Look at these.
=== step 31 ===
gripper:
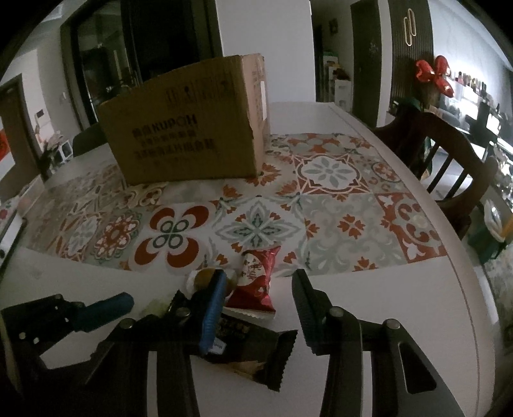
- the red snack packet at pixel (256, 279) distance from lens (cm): 12.8
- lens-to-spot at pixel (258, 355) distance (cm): 9.8
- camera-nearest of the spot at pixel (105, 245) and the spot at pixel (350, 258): spot at pixel (350, 258)
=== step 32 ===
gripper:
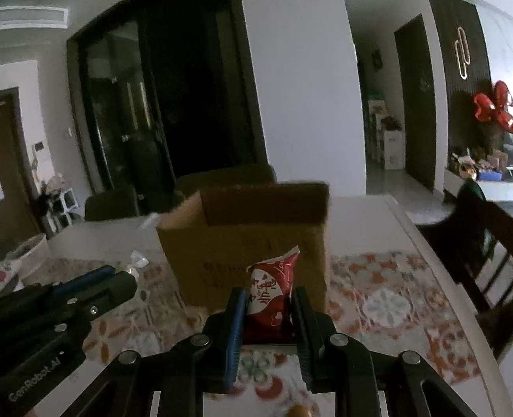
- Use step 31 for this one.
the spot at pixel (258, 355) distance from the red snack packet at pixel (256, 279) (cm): 5.1
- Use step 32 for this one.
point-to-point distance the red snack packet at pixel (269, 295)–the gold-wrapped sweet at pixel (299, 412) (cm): 17.8
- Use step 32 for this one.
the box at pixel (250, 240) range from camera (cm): 27.9
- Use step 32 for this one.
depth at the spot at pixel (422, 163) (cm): 246.8
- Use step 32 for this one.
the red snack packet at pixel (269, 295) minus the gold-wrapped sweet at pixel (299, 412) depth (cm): -6.9
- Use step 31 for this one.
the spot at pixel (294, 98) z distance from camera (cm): 116.0
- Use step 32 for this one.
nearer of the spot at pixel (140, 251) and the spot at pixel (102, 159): spot at pixel (140, 251)
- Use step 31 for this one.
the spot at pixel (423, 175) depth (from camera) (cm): 37.3
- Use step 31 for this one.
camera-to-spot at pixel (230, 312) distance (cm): 12.2
